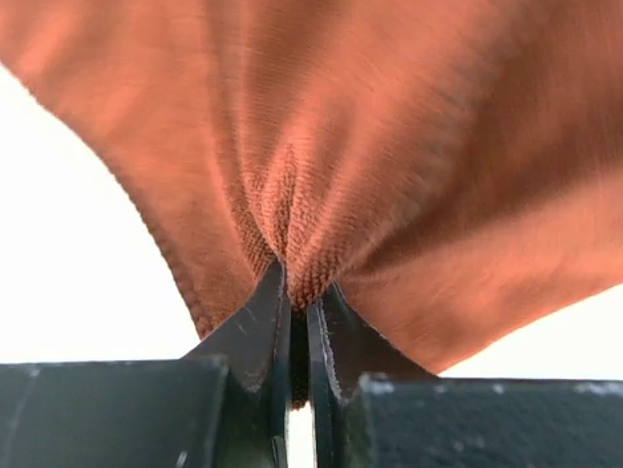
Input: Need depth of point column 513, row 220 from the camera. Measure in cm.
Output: I'd say 15 cm.
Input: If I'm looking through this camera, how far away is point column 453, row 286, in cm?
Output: 16 cm or so.
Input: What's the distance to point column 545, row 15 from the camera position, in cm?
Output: Close to 14 cm.
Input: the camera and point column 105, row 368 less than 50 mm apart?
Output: yes
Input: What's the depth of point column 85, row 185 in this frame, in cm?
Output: I'd estimate 20 cm.
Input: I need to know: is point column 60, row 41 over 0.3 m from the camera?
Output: no
